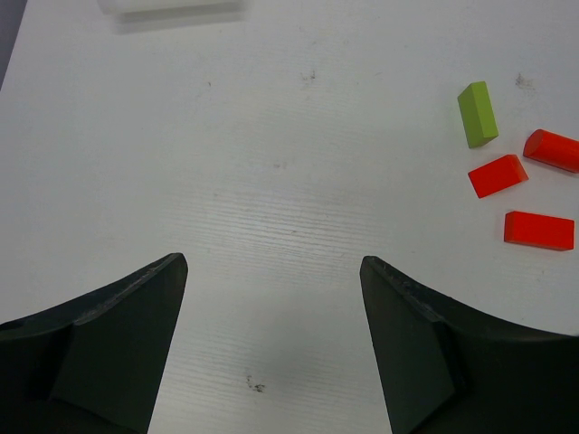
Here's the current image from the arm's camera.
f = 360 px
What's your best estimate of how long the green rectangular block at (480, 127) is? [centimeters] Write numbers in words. Five centimetres
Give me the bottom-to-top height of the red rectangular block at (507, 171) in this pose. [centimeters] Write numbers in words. Two centimetres
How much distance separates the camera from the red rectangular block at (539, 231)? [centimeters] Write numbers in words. Twenty-nine centimetres
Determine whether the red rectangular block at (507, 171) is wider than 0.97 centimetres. Yes
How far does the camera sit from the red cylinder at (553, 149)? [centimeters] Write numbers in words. Twenty-nine centimetres
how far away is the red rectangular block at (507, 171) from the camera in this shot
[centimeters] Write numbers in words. Twenty-nine centimetres
